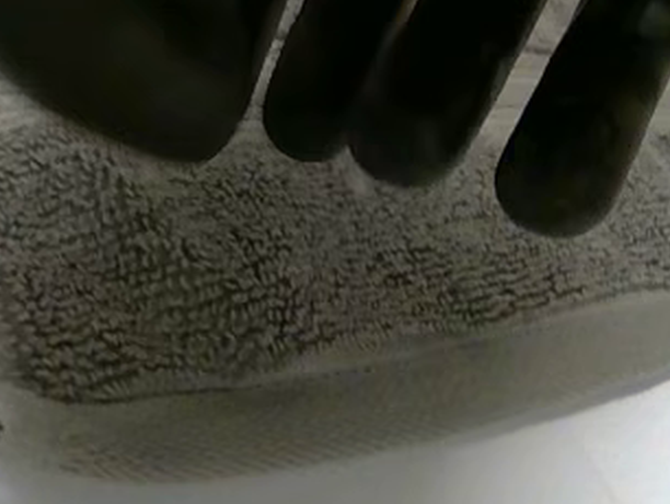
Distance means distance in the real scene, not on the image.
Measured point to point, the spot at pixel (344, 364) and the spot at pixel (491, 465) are 3.1 cm apart.
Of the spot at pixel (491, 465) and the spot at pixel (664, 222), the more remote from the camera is the spot at pixel (664, 222).
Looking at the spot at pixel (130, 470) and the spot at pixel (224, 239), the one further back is the spot at pixel (224, 239).
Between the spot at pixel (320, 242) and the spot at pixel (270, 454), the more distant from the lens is the spot at pixel (320, 242).
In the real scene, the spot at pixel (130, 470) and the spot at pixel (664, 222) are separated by 15.5 cm, point to point.
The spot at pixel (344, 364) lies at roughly 14.8 cm from the camera.
